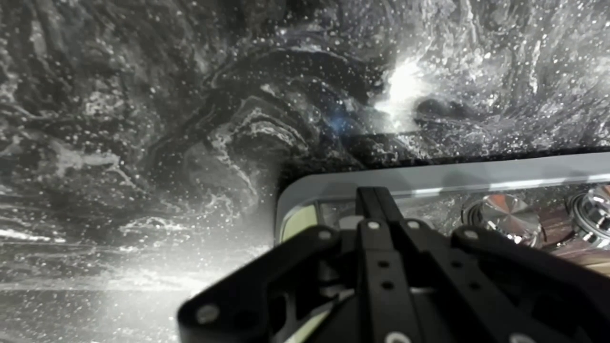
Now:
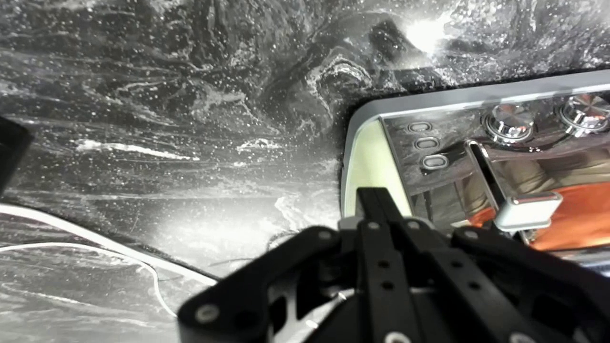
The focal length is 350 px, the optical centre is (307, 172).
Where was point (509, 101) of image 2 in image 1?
[501, 187]
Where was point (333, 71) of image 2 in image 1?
[250, 131]
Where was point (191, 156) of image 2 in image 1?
[52, 236]
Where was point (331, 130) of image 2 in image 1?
[257, 210]
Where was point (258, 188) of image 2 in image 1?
[161, 279]
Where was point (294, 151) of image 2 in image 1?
[206, 234]
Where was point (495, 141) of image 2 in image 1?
hidden
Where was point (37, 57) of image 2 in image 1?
out of view
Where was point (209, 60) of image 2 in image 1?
[50, 105]
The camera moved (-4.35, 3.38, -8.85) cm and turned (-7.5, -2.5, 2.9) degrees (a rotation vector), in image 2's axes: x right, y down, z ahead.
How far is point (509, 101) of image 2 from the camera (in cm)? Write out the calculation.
Same point in image 1: (501, 187)
Lens distortion: small
With the camera's turn undone = (501, 187) rotated by (7.5, 2.5, -2.9) degrees = (522, 130)
Disparity in y = 130 − 101 = 29 px
Pixels from centre = 130 − 172 = -42 px
Depth = (focal length × move down − pixels from centre × move ahead) / disparity = (350 × 3.38 − (-42) × (-8.85)) / 29 = (1183 − 371.7) / 29 = 811.3 / 29 = 28.0 cm
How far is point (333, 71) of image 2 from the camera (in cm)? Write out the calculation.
Same point in image 1: (250, 131)
Lens distortion: small
With the camera's turn undone = (250, 131) rotated by (7.5, 2.5, -2.9) degrees = (261, 87)
Disparity in x = 261 − 333 = -72 px
Pixels from centre = 261 − 307 = -46 px
Depth = (focal length × move right − pixels from centre × move ahead) / disparity = (350 × (-4.35) − (-46) × (-8.85)) / (-72) = (-1522.5 − 407.1) / (-72) = -1929.6 / (-72) = 26.8 cm
